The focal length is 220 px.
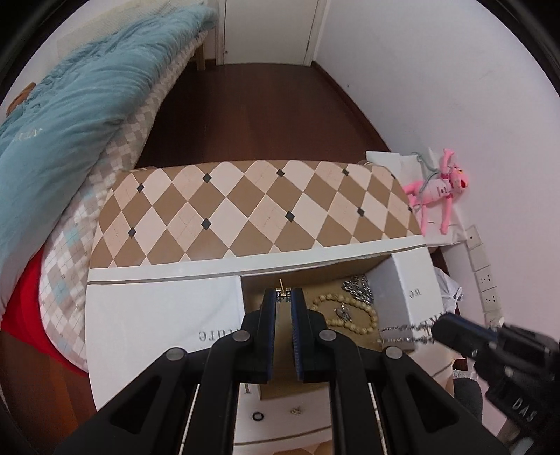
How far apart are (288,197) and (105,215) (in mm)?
313

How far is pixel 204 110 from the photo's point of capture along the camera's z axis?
1102mm

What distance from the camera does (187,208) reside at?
295 mm

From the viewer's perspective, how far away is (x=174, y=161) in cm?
90.0

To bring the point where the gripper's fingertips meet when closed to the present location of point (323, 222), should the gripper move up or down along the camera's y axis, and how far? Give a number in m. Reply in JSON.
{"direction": "up", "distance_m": 0.058}

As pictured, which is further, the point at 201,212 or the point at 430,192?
the point at 430,192

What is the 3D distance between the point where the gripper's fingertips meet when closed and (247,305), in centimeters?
13.0

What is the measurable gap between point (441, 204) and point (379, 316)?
71.9 centimetres

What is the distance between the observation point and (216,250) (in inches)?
10.85

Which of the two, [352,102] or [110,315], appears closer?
[110,315]

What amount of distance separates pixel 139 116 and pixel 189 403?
1.992 feet

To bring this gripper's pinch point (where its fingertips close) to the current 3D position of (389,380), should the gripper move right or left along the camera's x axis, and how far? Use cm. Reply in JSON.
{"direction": "right", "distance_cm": 3.6}

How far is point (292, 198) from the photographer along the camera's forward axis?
0.328m

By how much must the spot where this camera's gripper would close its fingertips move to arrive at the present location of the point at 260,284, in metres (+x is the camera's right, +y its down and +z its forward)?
(-0.022, 0.014, 0.092)

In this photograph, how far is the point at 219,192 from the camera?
12.38 inches

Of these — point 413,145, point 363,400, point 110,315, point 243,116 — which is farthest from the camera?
point 243,116

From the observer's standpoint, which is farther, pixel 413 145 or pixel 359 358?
pixel 413 145

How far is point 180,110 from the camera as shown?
42.72 inches

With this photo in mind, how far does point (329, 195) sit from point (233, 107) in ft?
3.811

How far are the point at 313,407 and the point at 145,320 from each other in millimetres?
237

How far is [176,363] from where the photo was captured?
6.2cm

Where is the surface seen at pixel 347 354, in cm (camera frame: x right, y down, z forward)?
(2.4, 4.2, 6.7)

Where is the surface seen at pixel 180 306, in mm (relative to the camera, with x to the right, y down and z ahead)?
(-125, 85, 237)

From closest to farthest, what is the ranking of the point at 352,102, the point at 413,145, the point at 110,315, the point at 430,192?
the point at 110,315, the point at 430,192, the point at 413,145, the point at 352,102

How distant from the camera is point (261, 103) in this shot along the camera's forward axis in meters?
1.196

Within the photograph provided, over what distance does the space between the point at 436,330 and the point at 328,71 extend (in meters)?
2.041

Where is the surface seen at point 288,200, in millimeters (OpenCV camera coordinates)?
(11, -57, 325)
